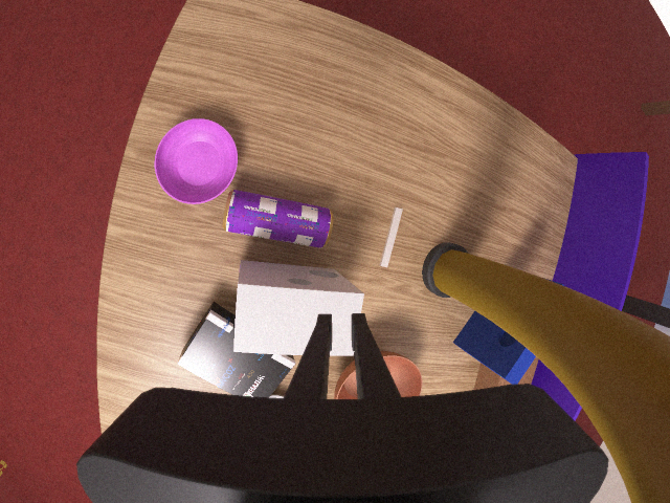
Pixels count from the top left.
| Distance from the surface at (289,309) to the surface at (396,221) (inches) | 8.9 |
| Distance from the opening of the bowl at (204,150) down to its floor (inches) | 1.1 |
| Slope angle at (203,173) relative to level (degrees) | 0 |
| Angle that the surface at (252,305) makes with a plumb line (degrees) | 90 |
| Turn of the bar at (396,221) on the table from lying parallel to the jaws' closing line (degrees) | 74 |
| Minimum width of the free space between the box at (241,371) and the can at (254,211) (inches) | 4.0 |
